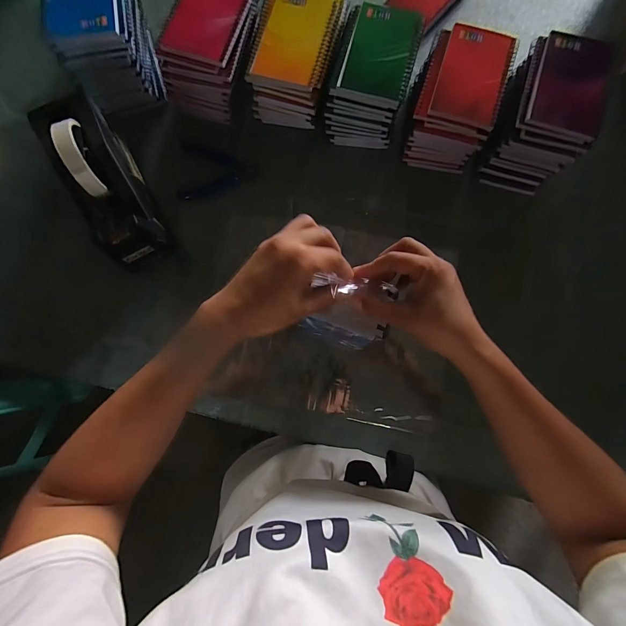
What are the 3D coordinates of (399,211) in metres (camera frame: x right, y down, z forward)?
(0.125, -0.146, 0.455)

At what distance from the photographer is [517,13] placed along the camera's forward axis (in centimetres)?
51.5

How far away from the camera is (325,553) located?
20.5cm

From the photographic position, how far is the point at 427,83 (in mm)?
401

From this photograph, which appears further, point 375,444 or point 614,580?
point 375,444

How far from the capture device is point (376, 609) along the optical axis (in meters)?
0.188

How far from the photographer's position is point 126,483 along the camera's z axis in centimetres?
25.7

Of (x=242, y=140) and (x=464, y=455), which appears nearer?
(x=464, y=455)

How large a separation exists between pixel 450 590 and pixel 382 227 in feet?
1.270

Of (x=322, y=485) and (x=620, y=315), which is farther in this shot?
(x=620, y=315)

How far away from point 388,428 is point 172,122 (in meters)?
0.540

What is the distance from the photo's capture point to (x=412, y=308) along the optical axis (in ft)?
0.859

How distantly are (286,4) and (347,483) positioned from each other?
59.5 cm

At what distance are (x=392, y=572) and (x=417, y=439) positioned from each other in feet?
0.775

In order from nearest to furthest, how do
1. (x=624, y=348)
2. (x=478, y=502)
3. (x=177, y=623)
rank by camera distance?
(x=177, y=623) → (x=478, y=502) → (x=624, y=348)

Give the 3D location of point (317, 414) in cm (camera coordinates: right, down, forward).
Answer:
(0.6, 13.2, 41.1)

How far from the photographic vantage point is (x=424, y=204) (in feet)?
1.490

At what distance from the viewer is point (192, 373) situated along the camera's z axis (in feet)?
0.832

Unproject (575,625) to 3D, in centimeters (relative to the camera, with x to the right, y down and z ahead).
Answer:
(14.3, 17.0, 17.3)

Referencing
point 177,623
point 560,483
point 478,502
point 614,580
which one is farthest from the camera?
point 478,502

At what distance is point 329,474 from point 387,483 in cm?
6.5

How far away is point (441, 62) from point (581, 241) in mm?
308

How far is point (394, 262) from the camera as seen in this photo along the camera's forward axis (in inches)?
10.77
